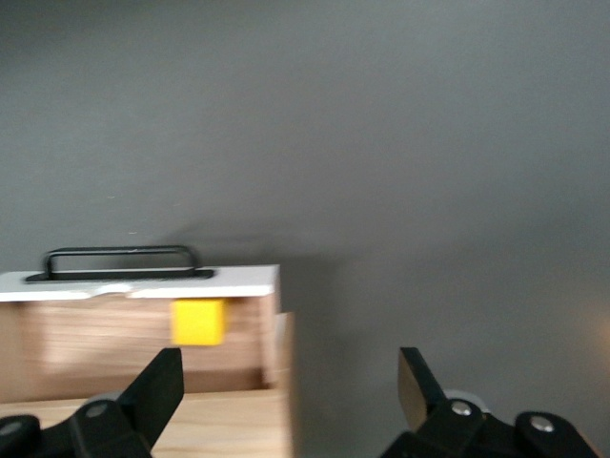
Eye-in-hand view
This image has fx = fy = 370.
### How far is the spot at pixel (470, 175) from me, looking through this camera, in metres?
Maybe 0.54 metres.

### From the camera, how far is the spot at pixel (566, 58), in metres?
0.52 metres from the camera.

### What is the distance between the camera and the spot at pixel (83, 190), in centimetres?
Its depth is about 53 centimetres.

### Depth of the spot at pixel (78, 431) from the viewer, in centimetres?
I'd estimate 10 centimetres.

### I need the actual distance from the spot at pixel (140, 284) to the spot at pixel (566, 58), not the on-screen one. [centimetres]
Close to 63 centimetres.

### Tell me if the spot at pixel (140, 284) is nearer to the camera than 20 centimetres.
No

